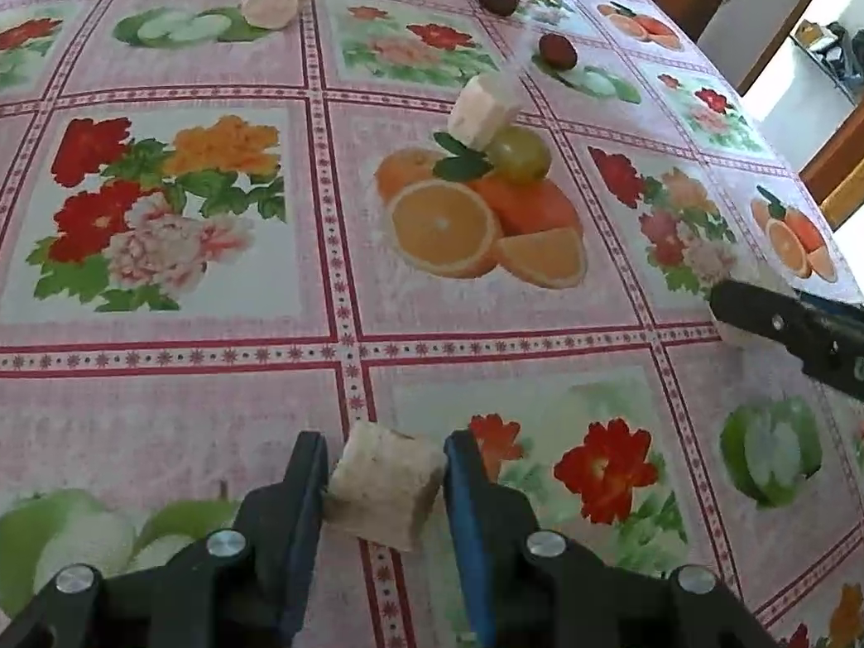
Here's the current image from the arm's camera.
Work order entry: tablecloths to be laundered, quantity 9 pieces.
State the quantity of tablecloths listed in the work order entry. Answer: The work order lists 9 pieces.
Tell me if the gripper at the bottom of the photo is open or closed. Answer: The gripper is partly closed, with its jaws on either side of a pale chunk.
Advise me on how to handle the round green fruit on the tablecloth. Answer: Grip it lightly to avoid squashing it.
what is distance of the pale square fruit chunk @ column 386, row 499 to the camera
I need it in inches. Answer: 4.1 inches
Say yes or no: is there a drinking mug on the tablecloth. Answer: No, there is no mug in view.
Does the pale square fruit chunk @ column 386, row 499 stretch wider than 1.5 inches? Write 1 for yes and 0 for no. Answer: 0
